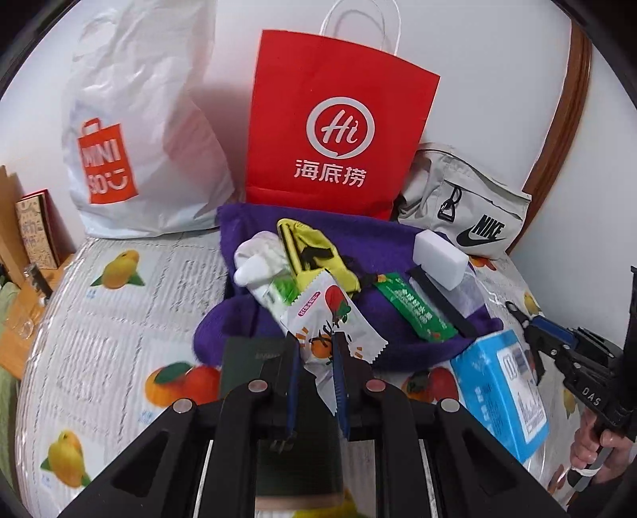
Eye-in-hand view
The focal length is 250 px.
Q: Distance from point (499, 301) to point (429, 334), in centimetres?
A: 24.2 cm
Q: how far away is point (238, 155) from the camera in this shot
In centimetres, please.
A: 30.9 cm
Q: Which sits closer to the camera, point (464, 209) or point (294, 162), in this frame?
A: point (294, 162)
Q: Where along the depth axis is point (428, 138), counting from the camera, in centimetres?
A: 39.0 cm
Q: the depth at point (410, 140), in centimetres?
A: 27.5 cm
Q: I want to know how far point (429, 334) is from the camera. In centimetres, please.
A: 24.6 cm
